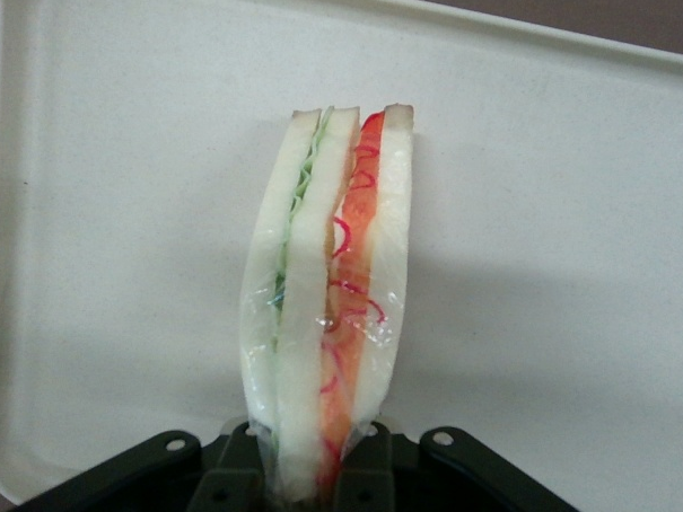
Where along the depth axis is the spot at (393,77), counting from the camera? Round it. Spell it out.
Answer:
Nineteen centimetres.
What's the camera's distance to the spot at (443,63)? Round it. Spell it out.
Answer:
Nineteen centimetres.
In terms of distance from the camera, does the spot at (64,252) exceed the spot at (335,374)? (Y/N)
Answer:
Y.
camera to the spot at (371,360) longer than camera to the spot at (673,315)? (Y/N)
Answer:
N.
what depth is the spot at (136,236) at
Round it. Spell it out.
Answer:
Twenty-one centimetres.
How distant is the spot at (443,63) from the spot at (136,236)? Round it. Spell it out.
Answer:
Sixteen centimetres.
